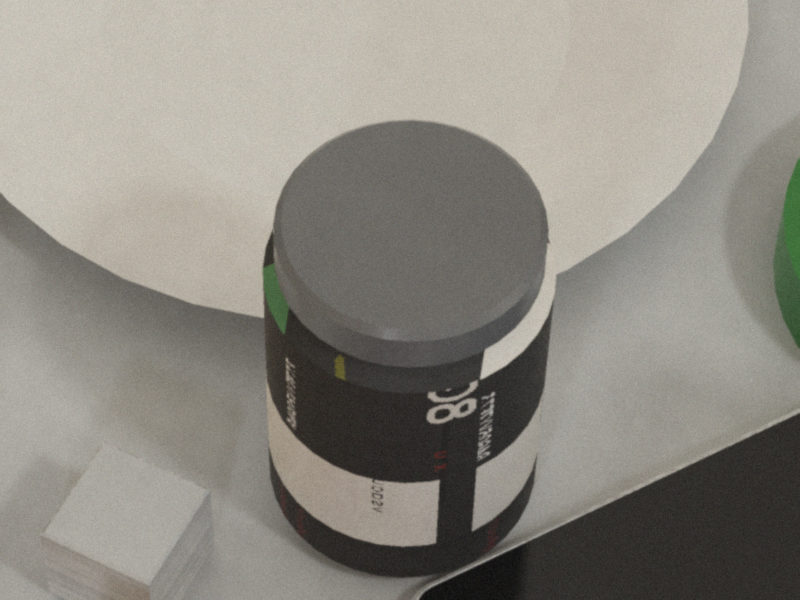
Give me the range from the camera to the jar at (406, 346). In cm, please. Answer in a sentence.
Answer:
The depth is 69.4 cm.
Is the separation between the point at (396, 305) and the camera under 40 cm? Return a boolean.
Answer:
False
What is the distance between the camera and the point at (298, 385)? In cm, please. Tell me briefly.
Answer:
About 72.5 cm.
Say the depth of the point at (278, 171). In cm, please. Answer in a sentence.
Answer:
Its depth is about 85.8 cm.
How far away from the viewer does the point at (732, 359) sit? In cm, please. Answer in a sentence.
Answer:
The point at (732, 359) sits about 82.8 cm away.
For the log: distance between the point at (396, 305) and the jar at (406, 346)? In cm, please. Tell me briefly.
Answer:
About 1.0 cm.
